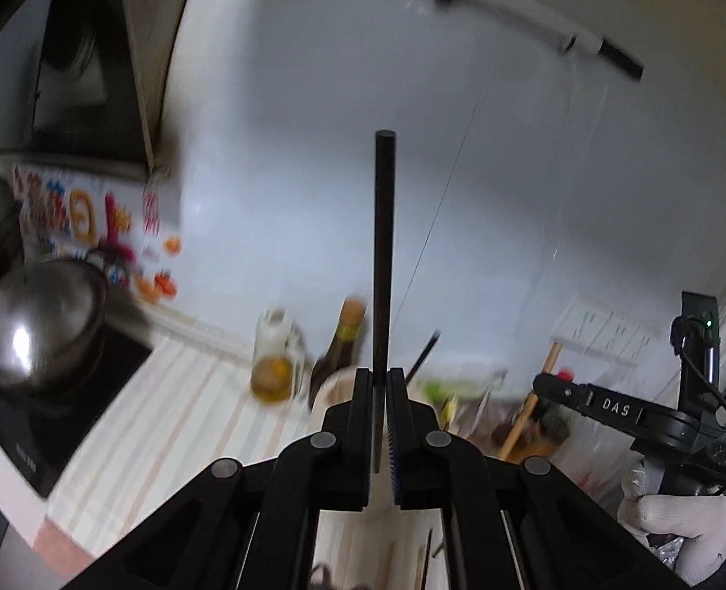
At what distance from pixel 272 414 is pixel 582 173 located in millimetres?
612

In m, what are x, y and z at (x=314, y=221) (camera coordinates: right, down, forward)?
(-0.068, -0.101, 0.430)

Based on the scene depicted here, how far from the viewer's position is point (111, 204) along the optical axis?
456mm

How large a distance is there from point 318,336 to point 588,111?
21.24 inches

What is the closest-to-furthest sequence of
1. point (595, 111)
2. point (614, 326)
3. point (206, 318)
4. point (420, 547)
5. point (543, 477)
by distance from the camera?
point (543, 477) → point (595, 111) → point (420, 547) → point (614, 326) → point (206, 318)

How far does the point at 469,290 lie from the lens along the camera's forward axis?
0.448m

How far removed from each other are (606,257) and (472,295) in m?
0.228

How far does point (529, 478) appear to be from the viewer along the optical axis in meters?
0.060

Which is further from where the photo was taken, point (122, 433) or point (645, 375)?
point (645, 375)

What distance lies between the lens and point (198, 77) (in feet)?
1.076

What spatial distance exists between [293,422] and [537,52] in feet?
2.177

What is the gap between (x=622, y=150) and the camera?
293 mm

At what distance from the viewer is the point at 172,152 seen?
1.297ft

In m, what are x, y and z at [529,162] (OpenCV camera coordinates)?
(0.208, -0.168, 0.338)

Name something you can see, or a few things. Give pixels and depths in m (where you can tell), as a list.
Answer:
- wooden chopstick (530, 402)
- steel wok (36, 325)
- striped counter (165, 408): 0.447 m
- dark bottle (340, 350): 0.468 m
- black chopstick (383, 252)
- oil jar (272, 362): 0.477 m

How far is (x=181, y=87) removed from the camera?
1.105 feet

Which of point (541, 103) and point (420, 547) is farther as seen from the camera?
point (420, 547)

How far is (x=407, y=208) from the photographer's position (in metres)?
0.401
